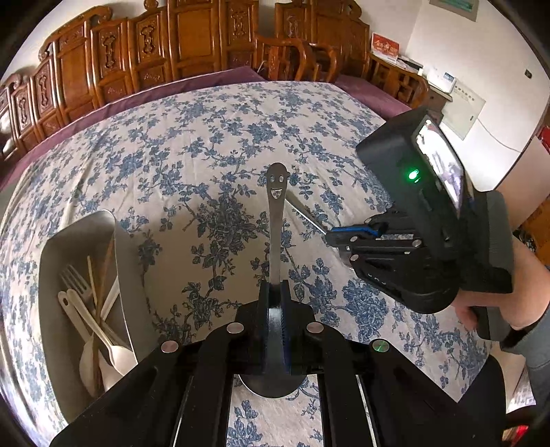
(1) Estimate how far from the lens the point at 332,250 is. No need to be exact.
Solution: 0.22 m
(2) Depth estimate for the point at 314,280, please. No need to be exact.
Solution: 0.20 m
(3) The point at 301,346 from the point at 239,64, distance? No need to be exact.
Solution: 1.27 m
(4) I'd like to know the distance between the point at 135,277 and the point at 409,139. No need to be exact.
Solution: 0.23 m
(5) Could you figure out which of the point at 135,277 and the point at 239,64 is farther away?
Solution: The point at 239,64
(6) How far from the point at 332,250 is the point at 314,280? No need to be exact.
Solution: 0.04 m
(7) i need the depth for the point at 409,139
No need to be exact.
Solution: 0.07 m
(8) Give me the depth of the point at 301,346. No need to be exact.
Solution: 0.07 m
